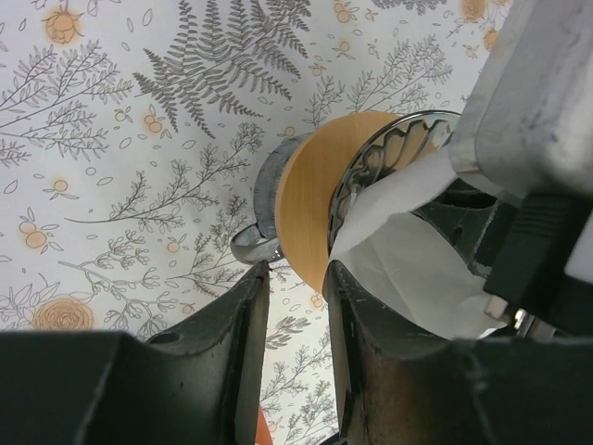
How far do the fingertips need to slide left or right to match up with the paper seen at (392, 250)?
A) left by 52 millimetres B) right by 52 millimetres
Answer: B
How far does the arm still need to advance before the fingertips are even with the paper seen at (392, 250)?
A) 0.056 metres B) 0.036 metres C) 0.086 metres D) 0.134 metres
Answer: B
